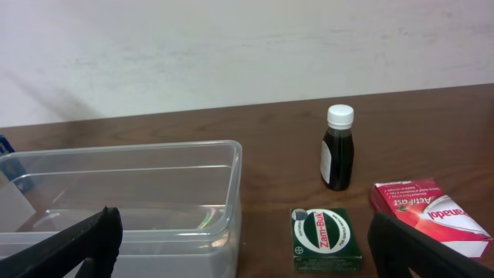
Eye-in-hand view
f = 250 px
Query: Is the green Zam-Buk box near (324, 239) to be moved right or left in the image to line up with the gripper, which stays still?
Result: left
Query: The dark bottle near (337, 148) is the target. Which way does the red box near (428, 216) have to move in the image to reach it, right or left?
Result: left
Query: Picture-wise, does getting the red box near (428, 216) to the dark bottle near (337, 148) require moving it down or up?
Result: up
